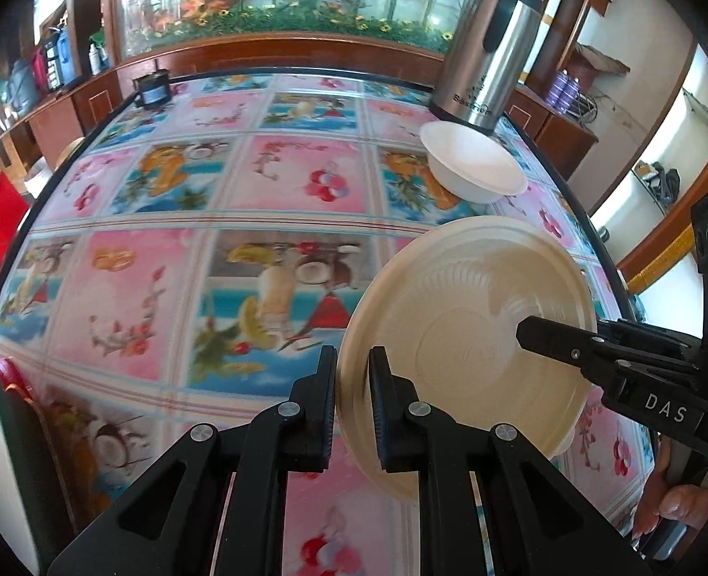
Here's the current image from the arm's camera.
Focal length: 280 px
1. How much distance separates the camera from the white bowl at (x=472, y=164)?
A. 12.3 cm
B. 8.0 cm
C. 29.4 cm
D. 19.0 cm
C. 29.4 cm
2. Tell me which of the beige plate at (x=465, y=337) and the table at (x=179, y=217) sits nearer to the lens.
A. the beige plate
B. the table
A. the beige plate
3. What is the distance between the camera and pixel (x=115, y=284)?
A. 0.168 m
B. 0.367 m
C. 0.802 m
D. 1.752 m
A. 0.168 m
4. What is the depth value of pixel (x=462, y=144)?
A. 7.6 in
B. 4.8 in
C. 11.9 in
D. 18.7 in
C. 11.9 in
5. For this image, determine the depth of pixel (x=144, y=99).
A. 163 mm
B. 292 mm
B. 292 mm
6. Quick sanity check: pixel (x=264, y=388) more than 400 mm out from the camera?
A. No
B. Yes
A. No
